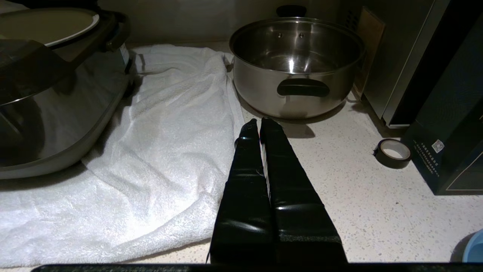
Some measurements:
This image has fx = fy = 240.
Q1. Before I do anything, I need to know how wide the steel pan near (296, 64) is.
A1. 8.3 inches

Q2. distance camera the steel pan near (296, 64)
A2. 22.1 inches

